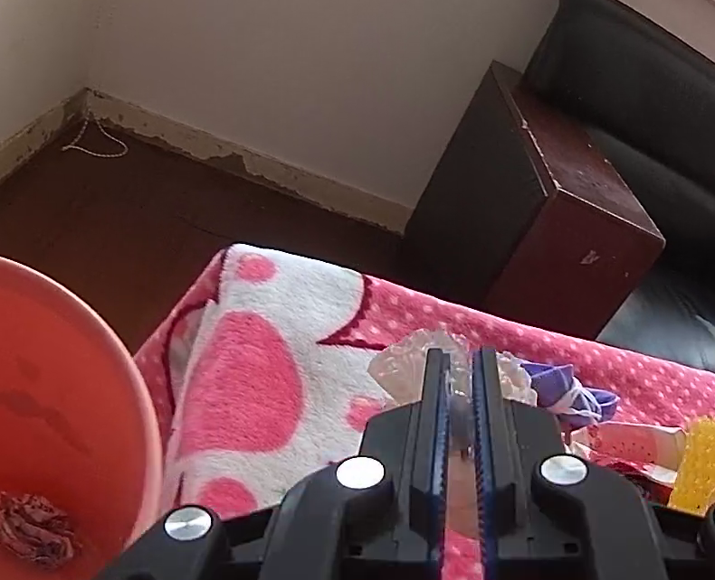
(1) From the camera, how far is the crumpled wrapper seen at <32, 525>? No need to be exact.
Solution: 0.33 m.
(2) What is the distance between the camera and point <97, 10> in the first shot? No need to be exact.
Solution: 1.17 m.
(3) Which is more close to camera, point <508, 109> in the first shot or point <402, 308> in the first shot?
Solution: Point <402, 308> in the first shot.
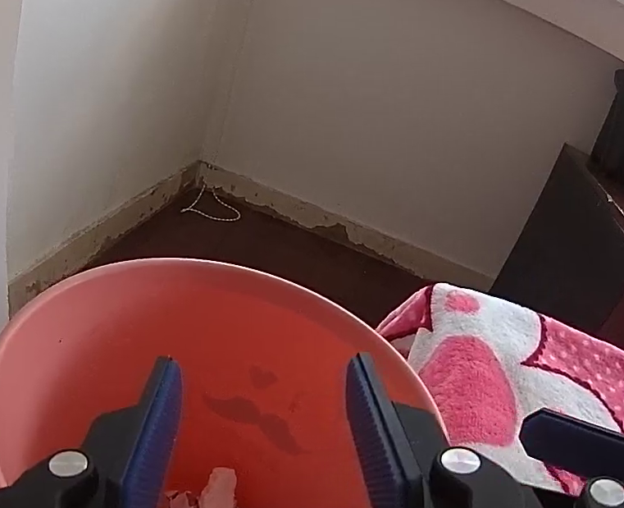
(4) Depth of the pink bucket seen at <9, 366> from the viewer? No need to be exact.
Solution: 0.20 m.
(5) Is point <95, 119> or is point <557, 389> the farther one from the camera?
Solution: Point <95, 119>.
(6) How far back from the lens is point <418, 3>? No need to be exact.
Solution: 1.16 m.
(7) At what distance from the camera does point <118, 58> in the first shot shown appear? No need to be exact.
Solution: 1.28 m.
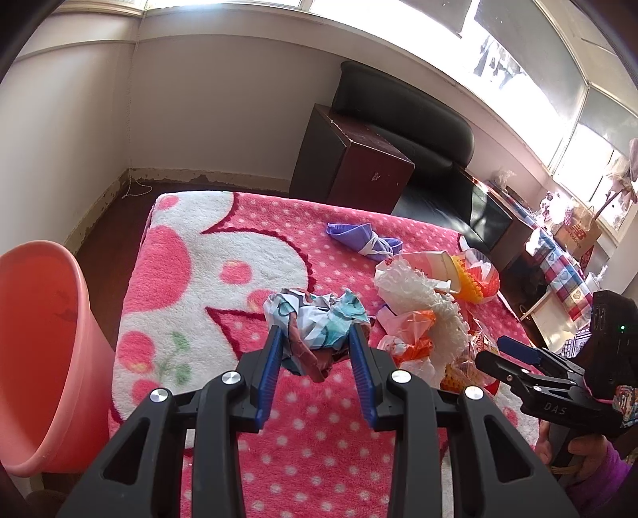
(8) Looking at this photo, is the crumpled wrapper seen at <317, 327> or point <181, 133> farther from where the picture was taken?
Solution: Point <181, 133>.
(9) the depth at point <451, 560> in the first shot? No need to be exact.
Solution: 0.28 m.
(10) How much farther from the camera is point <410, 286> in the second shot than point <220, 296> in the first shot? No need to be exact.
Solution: 1.06 m.
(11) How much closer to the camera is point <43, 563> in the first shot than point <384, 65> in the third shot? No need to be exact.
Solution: 0.49 m.
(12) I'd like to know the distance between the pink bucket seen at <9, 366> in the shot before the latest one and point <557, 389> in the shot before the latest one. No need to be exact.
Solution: 0.38 m.
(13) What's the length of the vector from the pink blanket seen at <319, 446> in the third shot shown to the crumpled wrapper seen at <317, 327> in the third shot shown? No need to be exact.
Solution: 0.09 m.
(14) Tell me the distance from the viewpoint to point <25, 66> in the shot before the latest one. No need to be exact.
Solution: 0.65 m.
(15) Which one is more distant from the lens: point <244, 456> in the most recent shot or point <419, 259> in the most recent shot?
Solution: Point <419, 259> in the most recent shot.
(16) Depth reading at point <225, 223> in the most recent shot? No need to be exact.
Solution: 0.26 m.
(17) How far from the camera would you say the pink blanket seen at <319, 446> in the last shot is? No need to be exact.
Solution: 0.14 m.
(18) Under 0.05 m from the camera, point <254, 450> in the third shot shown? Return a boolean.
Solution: False
